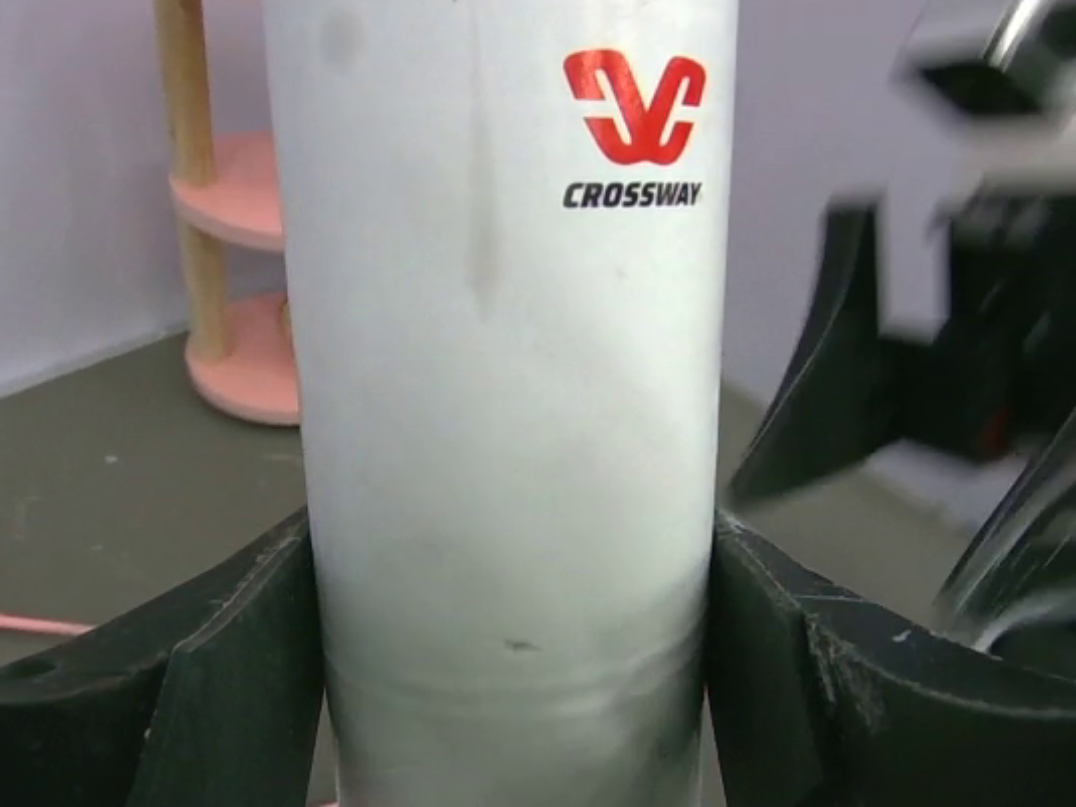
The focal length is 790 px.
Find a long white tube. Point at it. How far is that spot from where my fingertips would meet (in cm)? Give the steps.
Where the fingertips would meet: at (516, 523), depth ≈ 14.9 cm
Long white tube: at (503, 113), depth ≈ 8.0 cm
Forward = object depth - fingertip depth = 8.0 - 14.9 = -6.9 cm
Right of the fingertips ≈ -0.2 cm
Down from the fingertips ≈ -5.1 cm
Distance = sqrt(forward^2 + right^2 + down^2) = sqrt((-6.9)^2 + (-0.2)^2 + (-5.1)^2) = 8.6 cm
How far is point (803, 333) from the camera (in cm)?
29.4
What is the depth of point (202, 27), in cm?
51.7
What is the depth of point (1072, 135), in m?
0.224
